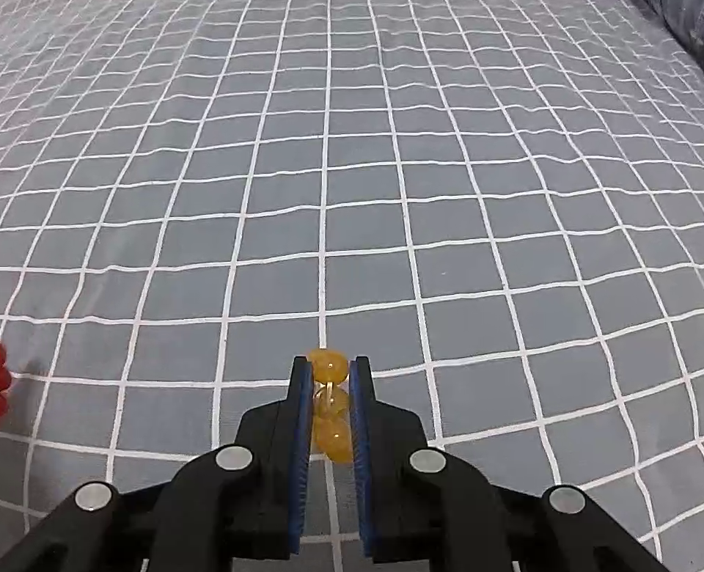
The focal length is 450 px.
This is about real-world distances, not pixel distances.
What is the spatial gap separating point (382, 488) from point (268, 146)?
0.279 metres

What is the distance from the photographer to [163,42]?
41.3cm

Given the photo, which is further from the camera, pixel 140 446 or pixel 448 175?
pixel 448 175

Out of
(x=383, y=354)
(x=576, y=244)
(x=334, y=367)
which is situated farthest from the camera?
(x=576, y=244)

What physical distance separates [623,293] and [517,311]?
2.82 inches

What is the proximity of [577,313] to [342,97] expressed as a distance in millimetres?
246

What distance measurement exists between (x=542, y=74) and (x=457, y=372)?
333 mm

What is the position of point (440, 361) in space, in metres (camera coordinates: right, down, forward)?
(0.042, 0.036, 0.211)

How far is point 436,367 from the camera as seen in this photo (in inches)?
8.22

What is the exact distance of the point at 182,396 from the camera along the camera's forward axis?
19.7 cm

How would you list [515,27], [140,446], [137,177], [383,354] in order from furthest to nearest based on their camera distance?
[515,27], [137,177], [383,354], [140,446]

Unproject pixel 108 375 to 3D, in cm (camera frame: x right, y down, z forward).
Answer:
(-12.2, 4.6, 20.1)

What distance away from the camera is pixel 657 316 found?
218mm

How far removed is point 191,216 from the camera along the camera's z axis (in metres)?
0.266

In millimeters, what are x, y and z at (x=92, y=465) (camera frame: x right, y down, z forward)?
(-118, 84, 172)

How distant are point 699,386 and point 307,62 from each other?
40.0cm

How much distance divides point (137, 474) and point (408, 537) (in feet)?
0.514

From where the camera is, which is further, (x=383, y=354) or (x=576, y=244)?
(x=576, y=244)

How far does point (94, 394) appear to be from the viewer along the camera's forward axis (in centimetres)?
19.4

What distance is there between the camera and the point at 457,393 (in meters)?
0.201

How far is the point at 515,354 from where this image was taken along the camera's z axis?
0.212 meters

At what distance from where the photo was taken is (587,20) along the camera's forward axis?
47.3 centimetres
